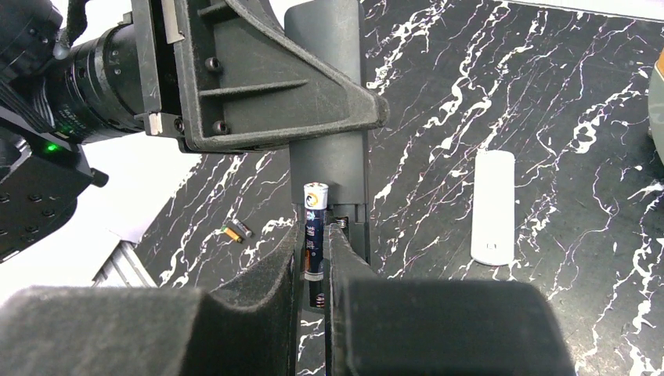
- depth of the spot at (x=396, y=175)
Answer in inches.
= 19.2
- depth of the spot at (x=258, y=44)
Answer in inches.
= 6.1
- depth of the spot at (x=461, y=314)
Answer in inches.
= 1.3
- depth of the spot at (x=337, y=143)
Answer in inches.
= 6.1
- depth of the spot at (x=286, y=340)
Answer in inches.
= 3.1
